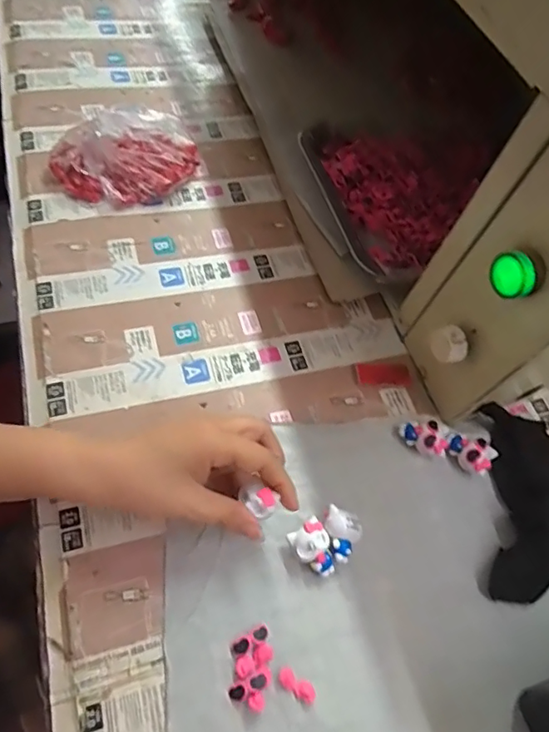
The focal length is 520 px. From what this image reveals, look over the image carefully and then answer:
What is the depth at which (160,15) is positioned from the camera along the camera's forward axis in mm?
649

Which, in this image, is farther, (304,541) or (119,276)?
(119,276)

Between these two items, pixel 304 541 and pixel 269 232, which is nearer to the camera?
pixel 304 541

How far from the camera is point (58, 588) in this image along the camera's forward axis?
1.049 ft

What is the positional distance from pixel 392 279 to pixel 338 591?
0.810 ft

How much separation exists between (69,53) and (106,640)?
605mm

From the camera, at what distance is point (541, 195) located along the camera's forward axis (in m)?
0.30

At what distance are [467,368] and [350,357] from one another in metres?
0.09

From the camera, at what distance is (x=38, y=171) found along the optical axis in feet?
1.56

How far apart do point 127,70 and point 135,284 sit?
11.67 inches

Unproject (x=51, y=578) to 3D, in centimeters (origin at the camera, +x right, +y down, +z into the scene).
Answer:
(-14.2, 13.5, 32.3)

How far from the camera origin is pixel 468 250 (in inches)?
14.20

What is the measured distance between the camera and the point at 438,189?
49.3 cm

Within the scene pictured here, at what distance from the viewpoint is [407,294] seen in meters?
0.44

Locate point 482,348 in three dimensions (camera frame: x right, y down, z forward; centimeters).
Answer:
(14.4, -1.2, 36.8)

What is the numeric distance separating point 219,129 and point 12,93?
21.8 cm

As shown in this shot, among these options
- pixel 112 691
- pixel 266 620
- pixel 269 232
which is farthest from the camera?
pixel 269 232

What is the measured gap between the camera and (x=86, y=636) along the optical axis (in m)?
0.31

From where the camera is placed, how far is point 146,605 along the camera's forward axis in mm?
323

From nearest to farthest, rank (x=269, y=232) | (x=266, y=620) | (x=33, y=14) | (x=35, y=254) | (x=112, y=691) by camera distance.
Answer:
(x=112, y=691) < (x=266, y=620) < (x=35, y=254) < (x=269, y=232) < (x=33, y=14)

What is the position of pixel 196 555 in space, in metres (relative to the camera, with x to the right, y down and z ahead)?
(-0.052, 0.124, 0.340)

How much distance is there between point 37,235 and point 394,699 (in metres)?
0.44

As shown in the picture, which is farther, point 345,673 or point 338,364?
point 338,364
